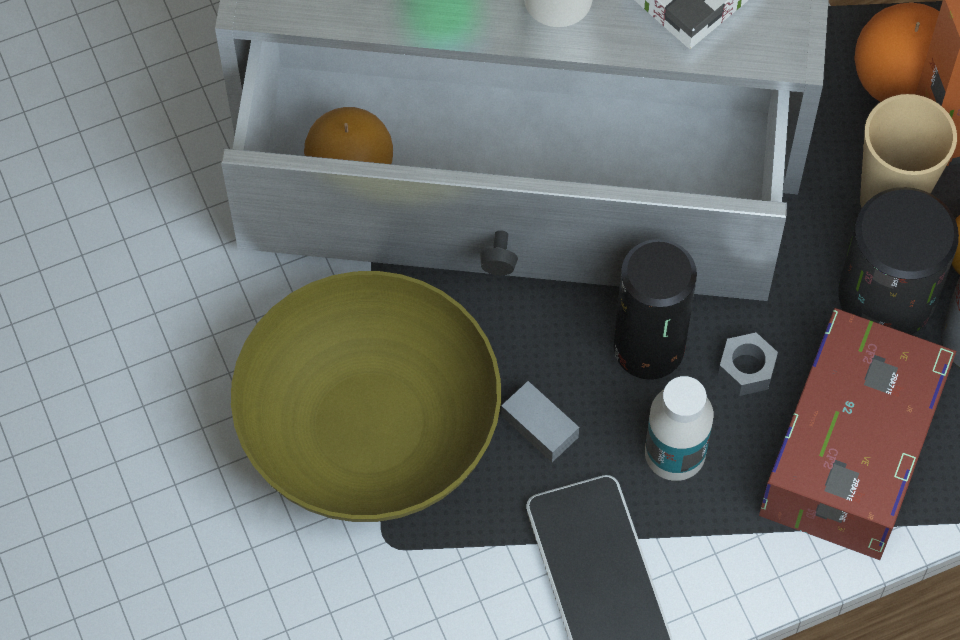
Going straight from the bottle seen at <679, 429> to the nut seen at <751, 348> covers 0.13 m.
The estimated depth of the spot at pixel <613, 464> from the camera is 1.91 m.
The camera is separated from the box seen at <857, 433> by 1.85 m.
The distance between the camera and the nut seen at <751, 348> comes out to 1.94 m.
The distance between the lens and the bottle seen at <679, 429> is 1.83 m.
